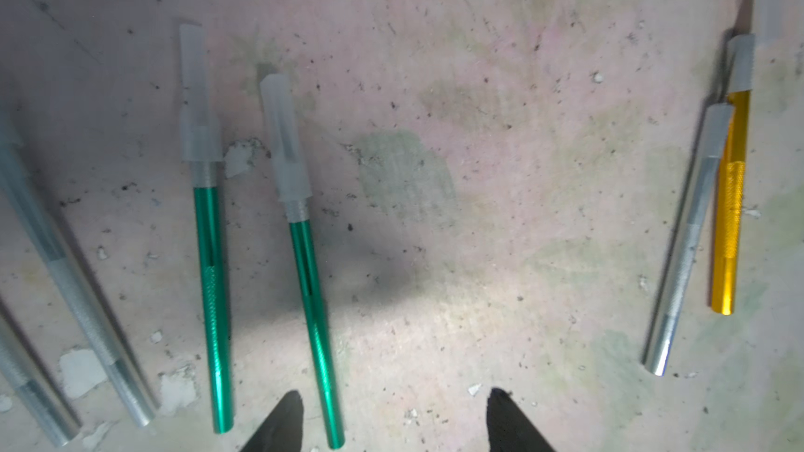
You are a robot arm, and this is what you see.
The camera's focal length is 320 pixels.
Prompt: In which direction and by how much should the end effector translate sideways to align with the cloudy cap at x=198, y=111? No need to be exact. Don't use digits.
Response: Six centimetres left.

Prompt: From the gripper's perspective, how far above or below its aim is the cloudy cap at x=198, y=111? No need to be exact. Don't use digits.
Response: Seven centimetres up.

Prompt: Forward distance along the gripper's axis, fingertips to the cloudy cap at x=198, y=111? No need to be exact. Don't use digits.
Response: Four centimetres.

